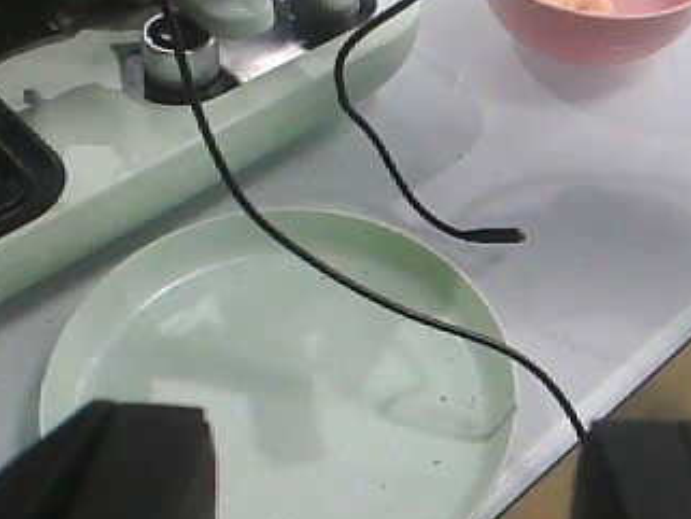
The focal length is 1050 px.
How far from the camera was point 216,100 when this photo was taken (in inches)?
18.51

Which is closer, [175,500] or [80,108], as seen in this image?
[175,500]

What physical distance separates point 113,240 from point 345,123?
0.478 feet

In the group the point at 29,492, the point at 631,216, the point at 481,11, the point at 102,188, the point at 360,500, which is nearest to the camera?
the point at 29,492

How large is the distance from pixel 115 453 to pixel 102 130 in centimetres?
37.1

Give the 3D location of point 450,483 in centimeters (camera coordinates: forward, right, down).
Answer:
(40.8, 4.1, 8.6)

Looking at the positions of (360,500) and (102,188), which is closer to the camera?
(360,500)

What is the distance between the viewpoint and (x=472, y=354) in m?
0.448

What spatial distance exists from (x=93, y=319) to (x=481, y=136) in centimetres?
22.2

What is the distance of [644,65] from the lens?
23.19 inches

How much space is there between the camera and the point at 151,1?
50.9 centimetres

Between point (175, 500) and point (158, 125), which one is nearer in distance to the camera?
point (175, 500)

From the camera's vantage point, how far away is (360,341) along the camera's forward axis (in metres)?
0.455

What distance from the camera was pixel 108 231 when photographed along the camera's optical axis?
45.7cm

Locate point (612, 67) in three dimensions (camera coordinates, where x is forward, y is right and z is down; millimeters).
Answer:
(587, 151, -108)

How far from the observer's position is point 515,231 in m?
0.500

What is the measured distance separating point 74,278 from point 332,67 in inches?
5.95

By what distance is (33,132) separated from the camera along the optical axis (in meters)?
0.456

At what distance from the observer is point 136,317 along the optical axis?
0.460m

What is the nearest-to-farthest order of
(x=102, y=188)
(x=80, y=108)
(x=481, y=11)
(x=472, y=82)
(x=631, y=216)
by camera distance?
(x=102, y=188)
(x=80, y=108)
(x=631, y=216)
(x=472, y=82)
(x=481, y=11)

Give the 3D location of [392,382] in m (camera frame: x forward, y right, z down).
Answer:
(0.441, 0.020, 0.051)

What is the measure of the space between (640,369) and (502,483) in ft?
0.284

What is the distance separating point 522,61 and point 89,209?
27.1 cm
